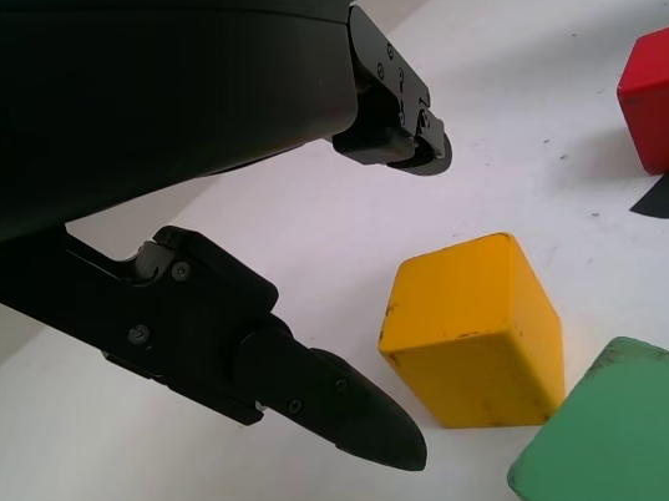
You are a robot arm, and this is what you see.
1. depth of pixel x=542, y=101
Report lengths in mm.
Around 307 mm.
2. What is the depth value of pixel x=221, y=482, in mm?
Its depth is about 246 mm.
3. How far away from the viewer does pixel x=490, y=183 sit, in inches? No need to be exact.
Around 11 in.
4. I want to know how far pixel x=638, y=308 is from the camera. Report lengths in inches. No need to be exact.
7 in, roughly.
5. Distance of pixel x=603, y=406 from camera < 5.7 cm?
Nope.
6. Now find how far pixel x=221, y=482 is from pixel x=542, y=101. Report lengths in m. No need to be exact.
About 0.29 m apart.
